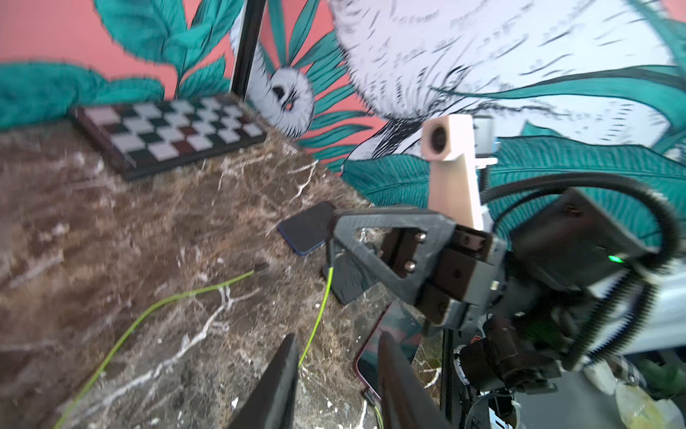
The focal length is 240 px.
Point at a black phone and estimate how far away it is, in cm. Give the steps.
Location: (303, 230)
Opposite edges: (302, 211), (319, 245)
Apparent span = sqrt((319 - 302)^2 + (245 - 211)^2) = 38 px
Actual span: about 7.6 cm
Distance from the camera = focal length * actual span / apparent span = 240 * 7.6 / 38 = 48.0 cm
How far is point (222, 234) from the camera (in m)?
0.377
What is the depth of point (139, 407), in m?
0.226
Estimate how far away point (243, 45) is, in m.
0.636
